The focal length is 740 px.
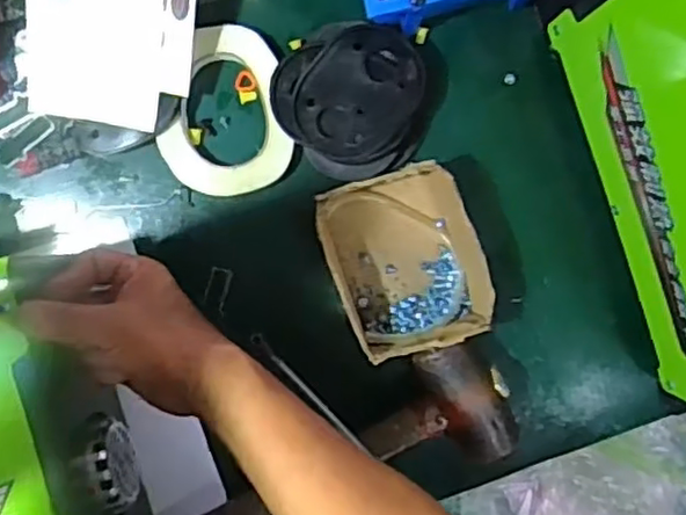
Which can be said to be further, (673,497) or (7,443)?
(673,497)

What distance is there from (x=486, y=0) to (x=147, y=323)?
1.135 ft

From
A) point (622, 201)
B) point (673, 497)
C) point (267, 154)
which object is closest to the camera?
point (622, 201)

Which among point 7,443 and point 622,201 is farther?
point 622,201

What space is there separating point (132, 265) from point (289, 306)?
14.2 centimetres

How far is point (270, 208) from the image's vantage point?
0.591 m

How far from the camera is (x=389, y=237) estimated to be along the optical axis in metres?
0.591

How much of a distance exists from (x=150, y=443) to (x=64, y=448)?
0.474 ft

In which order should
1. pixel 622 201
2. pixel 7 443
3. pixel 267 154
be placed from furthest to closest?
pixel 267 154 → pixel 622 201 → pixel 7 443

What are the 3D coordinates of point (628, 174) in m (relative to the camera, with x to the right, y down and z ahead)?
(0.196, -0.057, 0.506)

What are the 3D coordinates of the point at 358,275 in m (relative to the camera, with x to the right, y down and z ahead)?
(0.013, 0.014, 0.591)

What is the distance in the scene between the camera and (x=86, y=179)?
0.597 m

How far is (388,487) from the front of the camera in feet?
1.350

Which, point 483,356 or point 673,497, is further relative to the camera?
point 673,497

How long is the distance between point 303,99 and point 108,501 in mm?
317

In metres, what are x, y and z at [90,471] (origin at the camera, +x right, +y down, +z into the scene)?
(-0.167, 0.142, 0.493)

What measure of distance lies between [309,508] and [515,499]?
0.724 meters

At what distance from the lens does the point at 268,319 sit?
23.52 inches

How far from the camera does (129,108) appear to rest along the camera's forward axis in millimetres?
571

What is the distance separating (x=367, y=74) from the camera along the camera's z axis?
1.847ft

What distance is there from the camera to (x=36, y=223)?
601 mm

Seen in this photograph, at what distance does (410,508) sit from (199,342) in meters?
0.168

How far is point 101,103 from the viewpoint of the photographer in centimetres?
57.2
